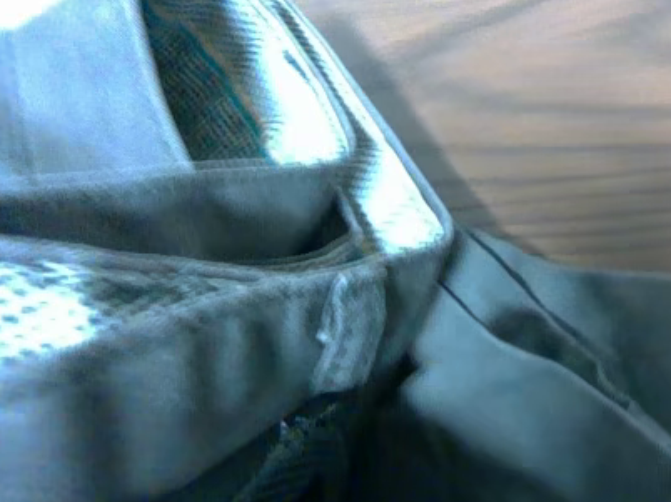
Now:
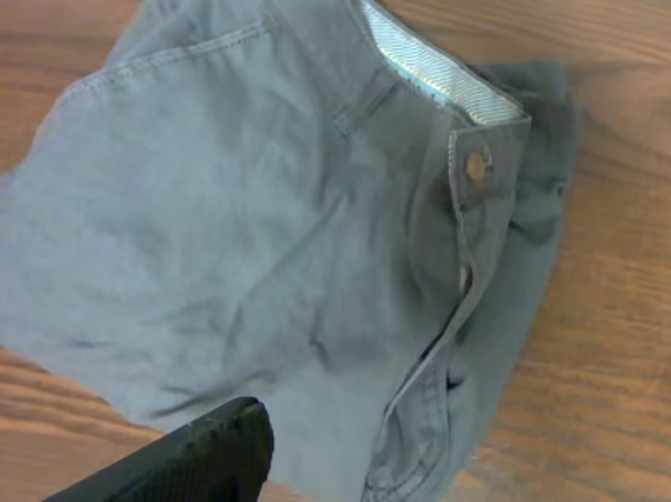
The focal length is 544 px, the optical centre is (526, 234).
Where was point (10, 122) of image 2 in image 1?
out of view
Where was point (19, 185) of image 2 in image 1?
out of view
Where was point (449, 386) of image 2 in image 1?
out of view
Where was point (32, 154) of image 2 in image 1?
out of view
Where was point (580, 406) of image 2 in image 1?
out of view
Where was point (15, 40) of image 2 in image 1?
out of view
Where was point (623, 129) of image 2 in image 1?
[564, 91]
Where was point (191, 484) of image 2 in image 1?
on the gripper
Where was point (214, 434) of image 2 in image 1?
on the gripper
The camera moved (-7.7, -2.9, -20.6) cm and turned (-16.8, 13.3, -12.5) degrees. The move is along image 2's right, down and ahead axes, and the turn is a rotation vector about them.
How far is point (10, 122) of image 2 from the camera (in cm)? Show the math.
Same point in image 1: out of view, so can't triangulate
Estimated depth ≈ 32.6 cm
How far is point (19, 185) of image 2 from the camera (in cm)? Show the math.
Same point in image 1: out of view, so can't triangulate
Estimated depth ≈ 24.9 cm
